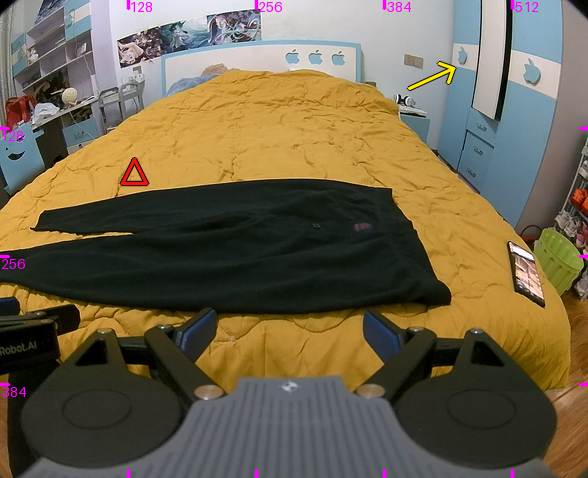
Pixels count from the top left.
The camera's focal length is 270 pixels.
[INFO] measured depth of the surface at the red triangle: 0.750 m
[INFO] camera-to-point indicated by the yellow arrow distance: 1.620 m
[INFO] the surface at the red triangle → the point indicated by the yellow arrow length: 2.363 m
